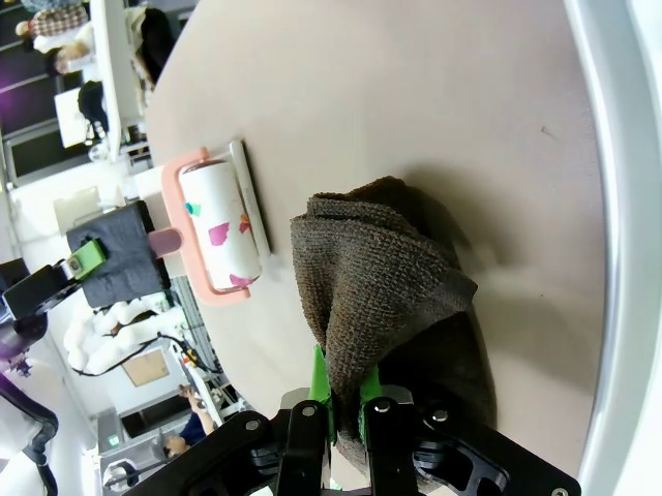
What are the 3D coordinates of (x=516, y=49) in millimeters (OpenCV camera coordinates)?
(67, -74, 109)

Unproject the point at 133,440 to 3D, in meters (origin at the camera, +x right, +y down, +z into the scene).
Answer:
(-3.071, 2.896, 4.839)

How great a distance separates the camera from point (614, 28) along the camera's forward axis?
69mm

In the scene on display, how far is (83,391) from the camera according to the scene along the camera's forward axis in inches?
185.23

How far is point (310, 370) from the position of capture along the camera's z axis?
0.360 metres

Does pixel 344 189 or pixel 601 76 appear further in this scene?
pixel 344 189

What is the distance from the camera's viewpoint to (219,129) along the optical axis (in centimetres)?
35.5

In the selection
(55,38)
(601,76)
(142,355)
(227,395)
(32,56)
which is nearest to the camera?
(601,76)

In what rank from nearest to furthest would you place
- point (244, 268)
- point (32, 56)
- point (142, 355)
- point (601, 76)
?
point (601, 76)
point (244, 268)
point (142, 355)
point (32, 56)

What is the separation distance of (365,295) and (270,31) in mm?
210

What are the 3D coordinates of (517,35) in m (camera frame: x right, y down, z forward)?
(0.067, -0.078, 0.107)

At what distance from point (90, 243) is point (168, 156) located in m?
0.338

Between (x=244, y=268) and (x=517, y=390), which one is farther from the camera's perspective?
(x=244, y=268)

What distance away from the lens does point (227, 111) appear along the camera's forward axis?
327 mm

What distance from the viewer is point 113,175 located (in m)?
4.753

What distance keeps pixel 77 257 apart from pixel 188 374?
241.2 centimetres

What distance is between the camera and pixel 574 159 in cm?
10.8

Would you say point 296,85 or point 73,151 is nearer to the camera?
point 296,85

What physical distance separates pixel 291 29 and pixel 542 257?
197 millimetres

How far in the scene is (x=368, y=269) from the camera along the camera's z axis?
111mm

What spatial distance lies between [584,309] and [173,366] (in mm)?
3216

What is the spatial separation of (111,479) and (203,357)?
103.9cm

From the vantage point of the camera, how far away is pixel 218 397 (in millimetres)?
2198
